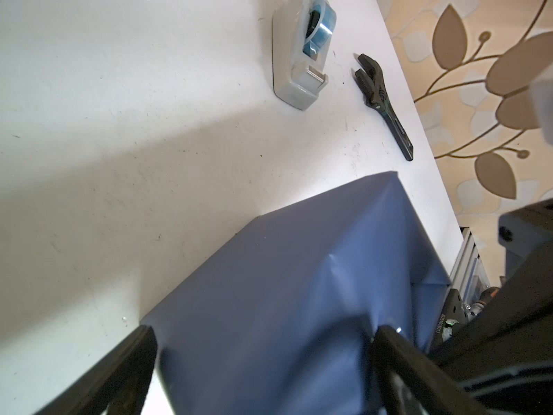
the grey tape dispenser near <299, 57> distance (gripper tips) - 0.264m
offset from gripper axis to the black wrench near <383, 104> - right 0.207m; up 0.058m
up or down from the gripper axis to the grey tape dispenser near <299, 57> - up
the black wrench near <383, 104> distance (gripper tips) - 0.422m
